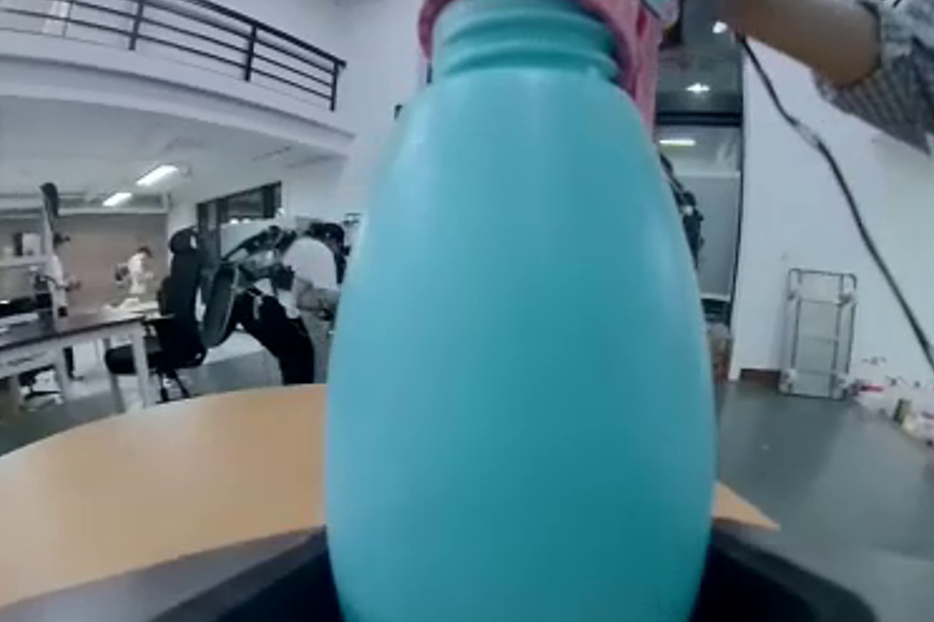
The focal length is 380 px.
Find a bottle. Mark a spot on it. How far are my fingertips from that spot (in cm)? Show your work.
Where the fingertips would meet: pixel (533, 514), depth ~ 11.0 cm
Bottle: pixel (518, 395), depth ~ 6.0 cm
Ahead = object depth - fingertip depth = 6.0 - 11.0 = -5.0 cm
Right of the fingertips ~ -0.6 cm
Down from the fingertips ~ -4.5 cm
Distance = sqrt(ahead**2 + right**2 + down**2) = sqrt((-5.0)**2 + (-0.6)**2 + (-4.5)**2) = 6.8 cm
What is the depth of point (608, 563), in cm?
6.2
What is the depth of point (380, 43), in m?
4.220
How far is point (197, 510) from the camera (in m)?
0.318
